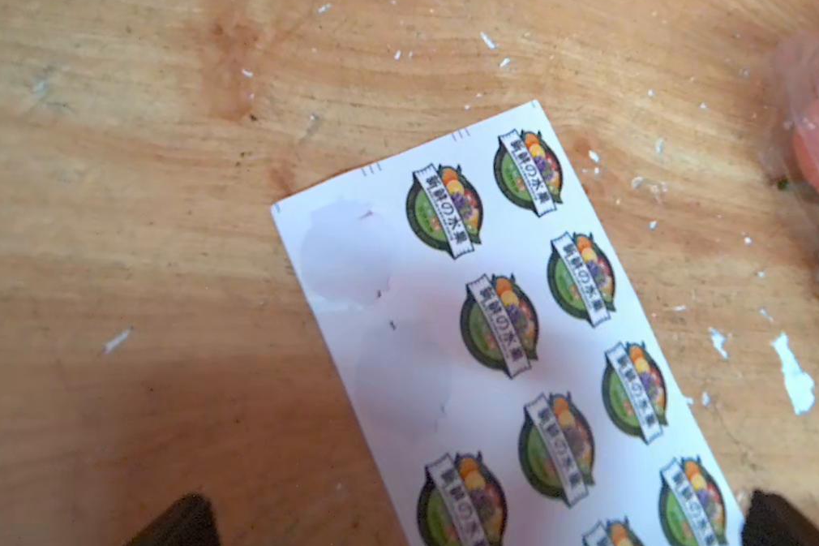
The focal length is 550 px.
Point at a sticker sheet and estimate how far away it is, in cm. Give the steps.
Location: (401, 336)
Opposite edges: (381, 477), (666, 359)
Apparent size = √((666 − 381)² + (477 − 359)²) = 308 px
Physical size ≈ 7.5 cm
Depth = focal length × physical size / apparent size = 550 × 7.5 / 308 = 13.4 cm
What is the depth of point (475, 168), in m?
0.140
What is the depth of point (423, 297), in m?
0.128
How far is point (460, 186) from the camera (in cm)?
13.8
